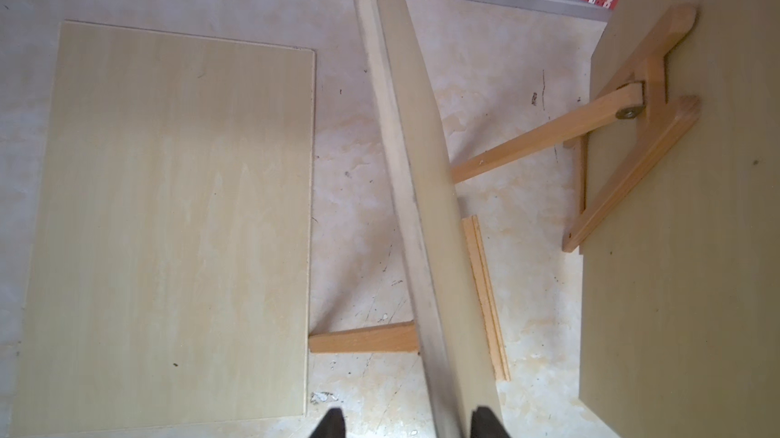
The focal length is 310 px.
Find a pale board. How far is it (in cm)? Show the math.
Position in the image: (167, 297)
Opposite edges: (157, 425), (202, 37)
Apparent size = sqrt((202 - 157)^2 + (425 - 37)^2) = 391 px
Physical size: about 44.7 cm
Depth = focal length * physical size / apparent size = 310 * 44.7 / 391 = 35.4 cm
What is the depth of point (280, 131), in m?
0.404
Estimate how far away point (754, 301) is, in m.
0.158
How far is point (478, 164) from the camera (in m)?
0.388
